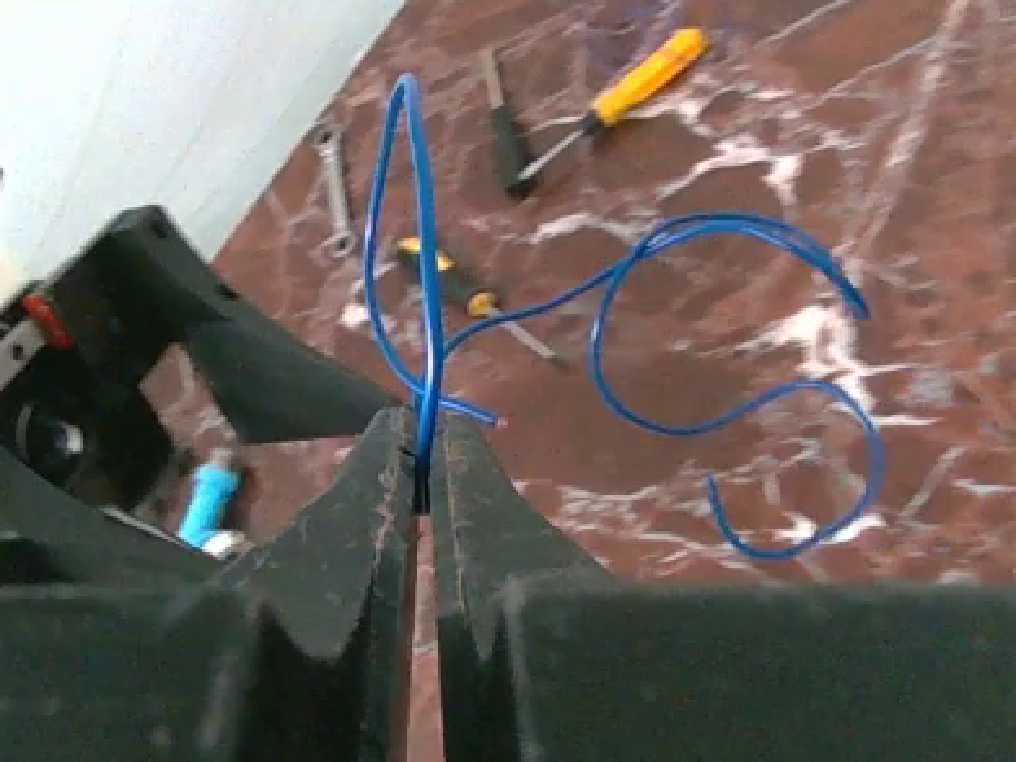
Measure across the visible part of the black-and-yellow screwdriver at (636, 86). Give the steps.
Real size: about 13.6 cm
Endpoints: (521, 181), (704, 32)
Apparent size = sqrt((704 - 521)^2 + (181 - 32)^2) = 236 px
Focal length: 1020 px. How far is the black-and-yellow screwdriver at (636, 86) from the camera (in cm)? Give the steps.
Distance = focal length * real size / apparent size = 1020 * 13.6 / 236 = 58.8 cm
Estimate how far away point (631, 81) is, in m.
0.599
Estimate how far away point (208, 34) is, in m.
0.800
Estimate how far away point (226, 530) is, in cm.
64.1
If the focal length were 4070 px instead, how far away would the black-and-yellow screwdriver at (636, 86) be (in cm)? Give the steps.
Distance = focal length * real size / apparent size = 4070 * 13.6 / 236 = 234.5 cm
